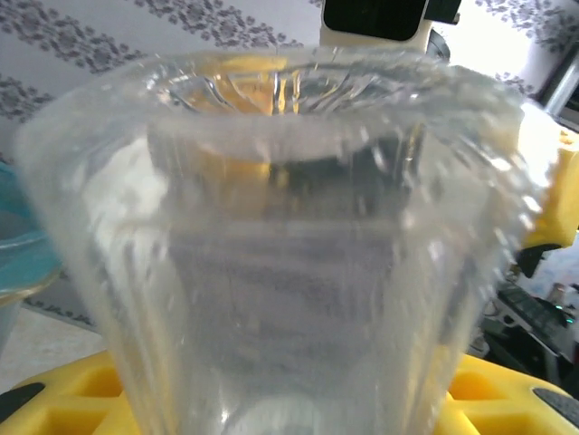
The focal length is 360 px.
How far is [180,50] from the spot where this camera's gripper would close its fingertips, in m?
0.652

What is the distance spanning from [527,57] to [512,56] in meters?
0.029

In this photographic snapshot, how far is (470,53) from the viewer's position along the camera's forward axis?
2.046 ft

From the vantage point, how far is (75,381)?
6.5 cm

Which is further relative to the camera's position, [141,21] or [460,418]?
[141,21]

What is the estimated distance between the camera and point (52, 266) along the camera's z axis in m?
0.388

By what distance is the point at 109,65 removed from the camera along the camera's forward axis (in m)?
0.620

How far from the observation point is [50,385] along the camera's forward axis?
6.3 cm

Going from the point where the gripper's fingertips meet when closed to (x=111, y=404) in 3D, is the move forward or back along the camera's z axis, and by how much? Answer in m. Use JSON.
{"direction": "back", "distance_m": 0.035}

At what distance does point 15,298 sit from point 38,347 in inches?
11.78

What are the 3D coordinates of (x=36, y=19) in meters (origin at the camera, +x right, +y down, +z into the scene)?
(-0.414, -0.337, 0.591)

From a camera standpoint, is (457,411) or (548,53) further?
(548,53)

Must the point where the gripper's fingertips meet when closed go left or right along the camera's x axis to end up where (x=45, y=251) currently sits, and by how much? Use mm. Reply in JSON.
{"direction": "left", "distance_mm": 252}

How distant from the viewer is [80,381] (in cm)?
6.6

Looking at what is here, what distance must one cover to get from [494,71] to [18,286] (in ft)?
2.565

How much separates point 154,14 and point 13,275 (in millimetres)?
484

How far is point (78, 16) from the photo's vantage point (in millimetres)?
595

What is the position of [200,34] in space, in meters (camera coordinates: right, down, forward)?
(-0.146, -0.325, 0.620)

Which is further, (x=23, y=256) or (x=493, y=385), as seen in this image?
(x=23, y=256)

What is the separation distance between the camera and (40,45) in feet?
1.974

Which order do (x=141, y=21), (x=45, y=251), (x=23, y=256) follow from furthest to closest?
1. (x=141, y=21)
2. (x=45, y=251)
3. (x=23, y=256)

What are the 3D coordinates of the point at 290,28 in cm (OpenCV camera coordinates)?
(1.3, -34.1, 62.9)

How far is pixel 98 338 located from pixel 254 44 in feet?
2.011

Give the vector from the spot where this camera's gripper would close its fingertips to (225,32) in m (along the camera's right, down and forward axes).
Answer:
(-0.102, -0.365, 0.528)

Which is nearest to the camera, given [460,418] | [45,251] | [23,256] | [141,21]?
[460,418]

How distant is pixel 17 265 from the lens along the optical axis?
13.67 inches

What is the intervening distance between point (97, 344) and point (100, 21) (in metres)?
0.571
